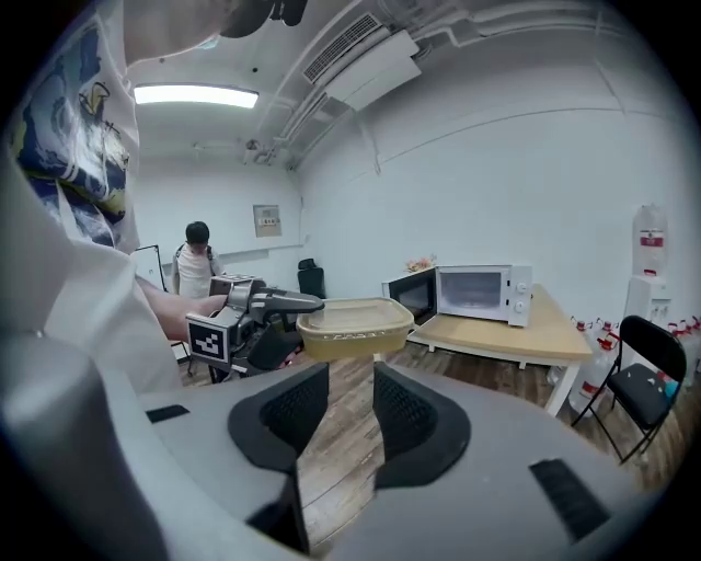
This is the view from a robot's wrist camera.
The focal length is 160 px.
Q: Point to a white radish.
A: Not in view.
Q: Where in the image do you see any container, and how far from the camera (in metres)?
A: (353, 324), 0.22 m
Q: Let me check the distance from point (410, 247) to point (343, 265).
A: About 1.07 m.
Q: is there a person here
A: Yes.
